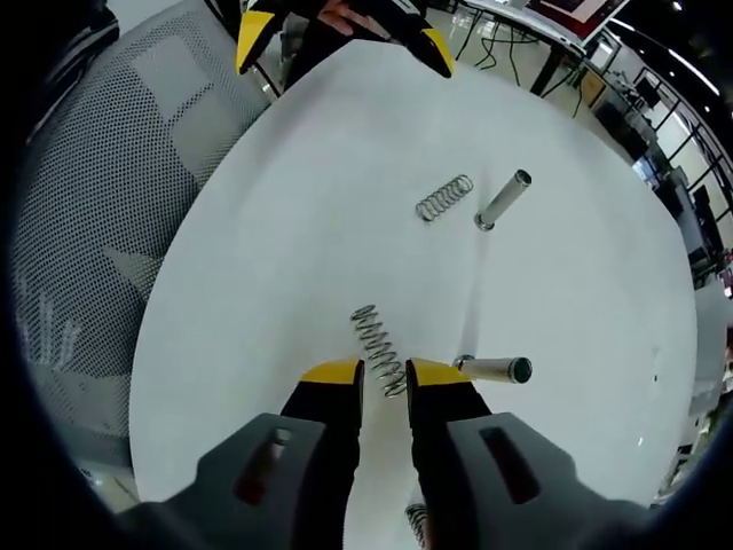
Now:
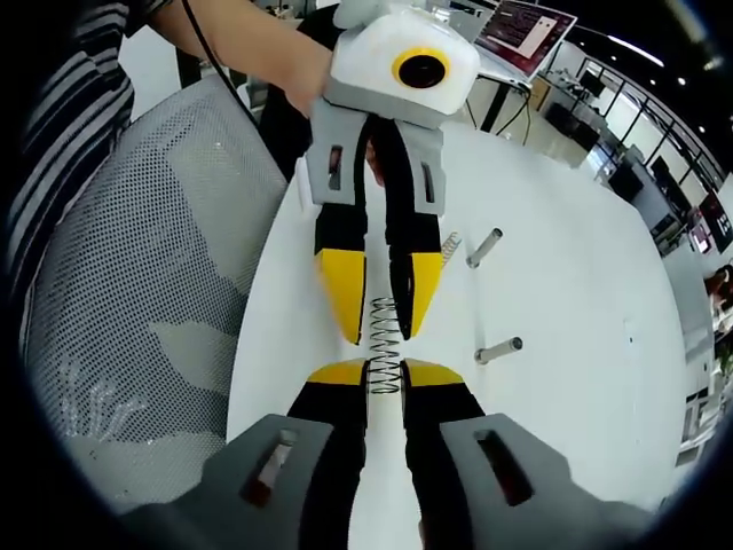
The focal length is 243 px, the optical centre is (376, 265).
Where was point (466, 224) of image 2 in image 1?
[483, 176]
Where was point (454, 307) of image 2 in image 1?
[440, 277]
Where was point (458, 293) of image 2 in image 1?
[453, 258]
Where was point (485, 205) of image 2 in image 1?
[515, 159]
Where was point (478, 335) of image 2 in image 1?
[469, 327]
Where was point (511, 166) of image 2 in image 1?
[554, 132]
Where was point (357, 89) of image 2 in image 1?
out of view
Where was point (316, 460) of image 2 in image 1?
on the gripper
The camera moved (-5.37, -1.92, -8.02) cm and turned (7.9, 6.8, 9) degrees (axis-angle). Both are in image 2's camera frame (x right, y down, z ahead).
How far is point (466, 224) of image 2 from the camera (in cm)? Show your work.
In image 1: (483, 176)
Lens distortion: too large to triangulate
Estimated depth ≈ 31.4 cm
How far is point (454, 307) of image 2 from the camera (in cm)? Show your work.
In image 1: (440, 277)
Lens distortion: small
With the camera's turn undone = (440, 277) rotated by (-7.9, -6.8, -9) degrees = (414, 302)
Parallax in x = 414 − 454 = -40 px
Pixels from centre = 414 − 376 = 38 px
Depth = (focal length × move right − pixels from centre × move ahead) / parallax = (243 × (-5.37) − 38 × (-8.02)) / (-40) = (-1304.91 − (-304.76)) / (-40) = -1000.15 / (-40) = 25.0 cm
